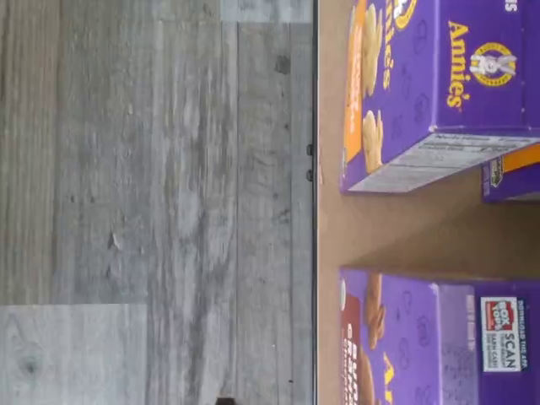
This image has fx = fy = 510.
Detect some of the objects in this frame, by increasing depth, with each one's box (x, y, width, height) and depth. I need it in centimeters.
purple snack box: [340, 0, 200, 192]; 18.2 cm
purple snack box: [340, 268, 200, 137]; 20.3 cm
purple snack box: [482, 143, 58, 59]; 33.0 cm

